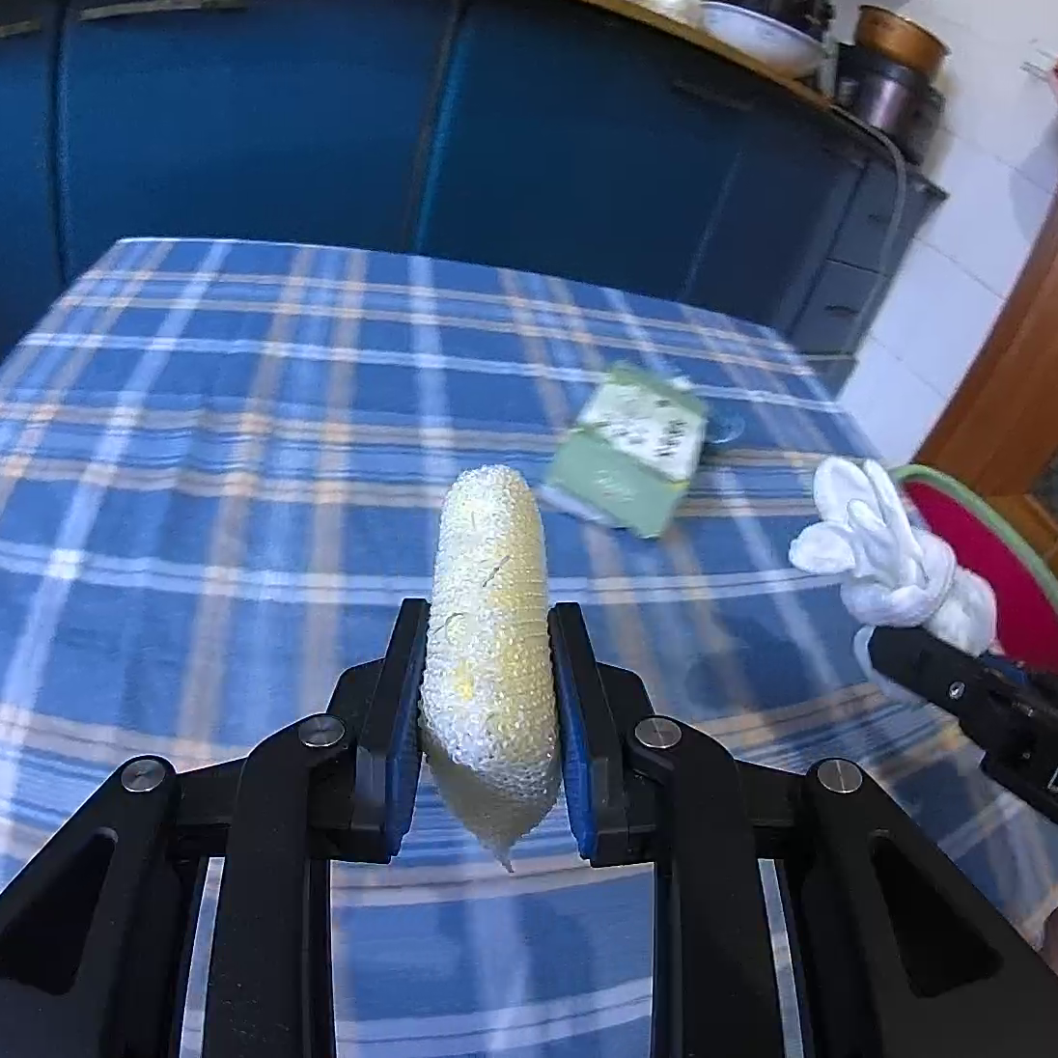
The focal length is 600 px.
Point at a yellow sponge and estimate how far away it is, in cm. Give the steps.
Position in the image: (491, 625)
Edge pixels: (424, 672), (552, 666)
Apparent size = √((552 - 424)² + (672 - 666)²) = 128 px
Actual size ≈ 2.1 cm
Distance from the camera = focal length · actual size / apparent size = 600 · 2.1 / 128 = 9.8 cm
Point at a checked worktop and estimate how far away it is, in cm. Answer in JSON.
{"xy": [144, 538], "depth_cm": 19.6}
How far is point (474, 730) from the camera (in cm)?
8.4
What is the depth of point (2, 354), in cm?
45.6
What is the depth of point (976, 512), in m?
0.414
